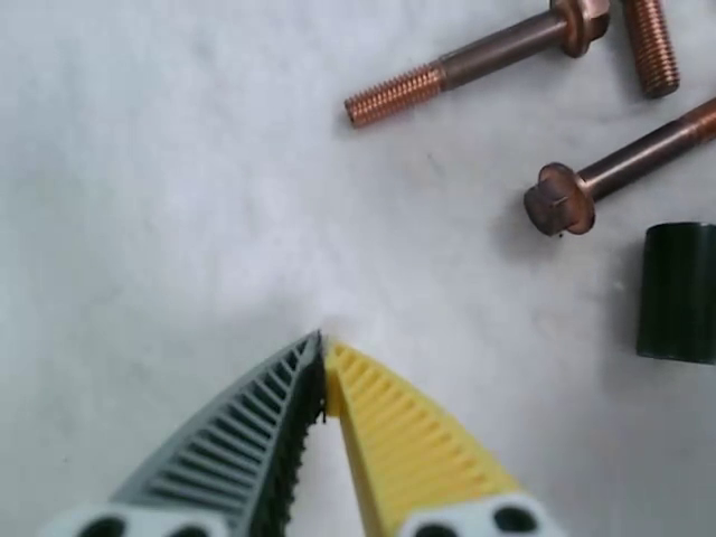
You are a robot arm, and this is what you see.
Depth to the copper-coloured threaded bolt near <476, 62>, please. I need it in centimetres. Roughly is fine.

13 centimetres from the camera.

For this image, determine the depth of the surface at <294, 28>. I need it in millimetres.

Maybe 145 millimetres.

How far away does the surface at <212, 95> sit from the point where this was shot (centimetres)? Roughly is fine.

About 14 centimetres from the camera.

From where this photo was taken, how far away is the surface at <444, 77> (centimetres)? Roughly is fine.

Maybe 14 centimetres.

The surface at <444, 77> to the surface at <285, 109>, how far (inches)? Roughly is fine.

Around 2 inches, point to point.

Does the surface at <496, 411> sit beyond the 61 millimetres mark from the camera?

yes

